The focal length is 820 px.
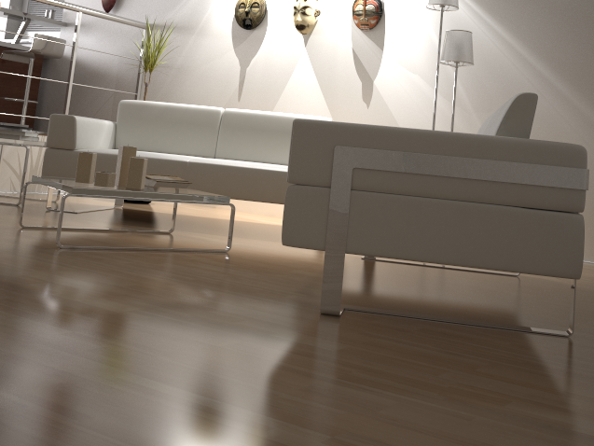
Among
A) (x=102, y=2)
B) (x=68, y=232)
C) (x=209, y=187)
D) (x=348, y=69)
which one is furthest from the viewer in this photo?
(x=102, y=2)

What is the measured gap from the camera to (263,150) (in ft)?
17.5

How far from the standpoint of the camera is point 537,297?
338 centimetres

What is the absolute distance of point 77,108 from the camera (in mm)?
7550

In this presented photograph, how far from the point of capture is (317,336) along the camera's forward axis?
2.26 m

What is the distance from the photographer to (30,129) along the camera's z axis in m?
5.37

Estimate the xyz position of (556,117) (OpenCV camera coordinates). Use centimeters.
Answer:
(163, -65, 510)

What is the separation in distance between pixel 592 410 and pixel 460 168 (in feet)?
2.82

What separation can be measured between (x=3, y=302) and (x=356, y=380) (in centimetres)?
102

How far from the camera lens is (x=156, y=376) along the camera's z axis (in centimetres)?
174

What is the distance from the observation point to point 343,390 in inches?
69.8

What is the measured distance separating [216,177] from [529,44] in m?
2.20

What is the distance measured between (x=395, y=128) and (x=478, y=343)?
655mm

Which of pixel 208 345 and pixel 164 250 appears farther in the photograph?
pixel 164 250

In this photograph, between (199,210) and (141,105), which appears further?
(199,210)

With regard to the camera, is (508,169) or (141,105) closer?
(508,169)

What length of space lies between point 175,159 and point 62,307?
2.57 metres

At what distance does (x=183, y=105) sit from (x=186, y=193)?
188 centimetres

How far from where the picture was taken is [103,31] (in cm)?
738

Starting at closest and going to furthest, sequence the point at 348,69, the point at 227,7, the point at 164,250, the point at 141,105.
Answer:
the point at 164,250 → the point at 141,105 → the point at 348,69 → the point at 227,7

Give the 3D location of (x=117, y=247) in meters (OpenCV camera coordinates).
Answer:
(-0.76, 0.10, 3.58)

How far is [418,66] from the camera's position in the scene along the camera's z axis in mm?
5621

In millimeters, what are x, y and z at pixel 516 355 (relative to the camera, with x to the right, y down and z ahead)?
(574, 338, 2254)
